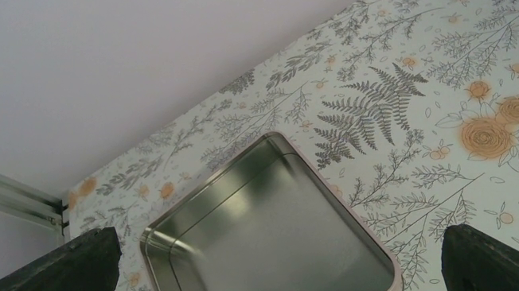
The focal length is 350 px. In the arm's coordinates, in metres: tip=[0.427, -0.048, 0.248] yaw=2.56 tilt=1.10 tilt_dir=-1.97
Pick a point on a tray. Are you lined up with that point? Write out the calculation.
Tray: at (259, 246)
Where the gripper would land if it went straight down: below the image
Gap right in the image ≈ -0.108 m
Gap up in the image ≈ 0.075 m
Image right, in the arm's axes = (cos(yaw), sin(yaw)) = (cos(2.56), sin(2.56)) = (-0.836, 0.549)
Image up, in the arm's axes = (-sin(yaw), cos(yaw)) = (-0.549, -0.836)
Move = gap right × image right + gap up × image up = -0.108 × (-0.836, 0.549) + 0.075 × (-0.549, -0.836) = (0.049, -0.122) m
Goal = tip + move = (0.427, -0.048) + (0.049, -0.122) = (0.476, -0.170) m
Length of the move = √(0.049² + (-0.122)²) = 0.131 m
Lined up (within 0.02 m)? 0.131 ≥ 0.02, so no
